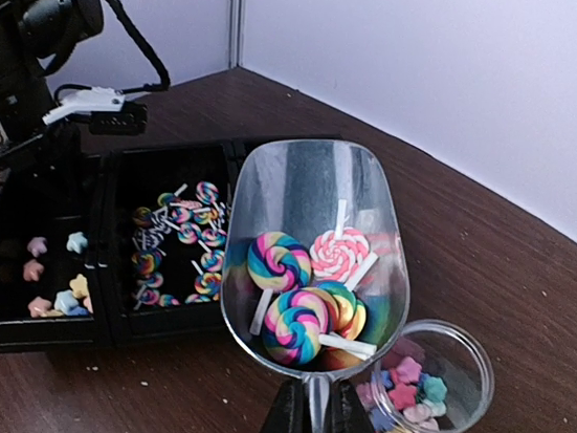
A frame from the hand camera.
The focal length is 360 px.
The spot at pixel [90, 316] has a depth from the camera of 9.2 inches.
From the lens, the spot at pixel [177, 93] is about 26.8 inches away.
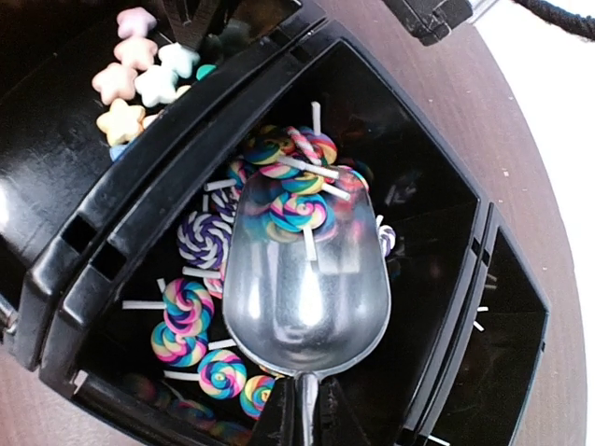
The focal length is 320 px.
The spot at pixel [120, 407] has a depth from the camera of 3.2 inches.
From the lens, the spot at pixel [413, 92] is about 12.4 inches away.
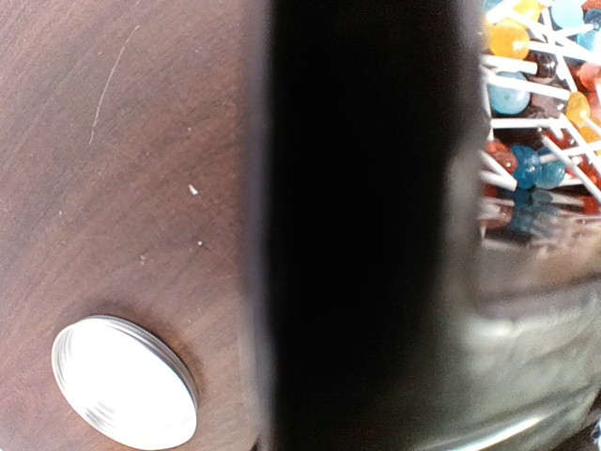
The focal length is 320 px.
The spot at pixel [156, 163] has a depth from the camera of 4.5 inches.
From the lens, the spot at pixel [54, 98] is about 4.1 inches away.
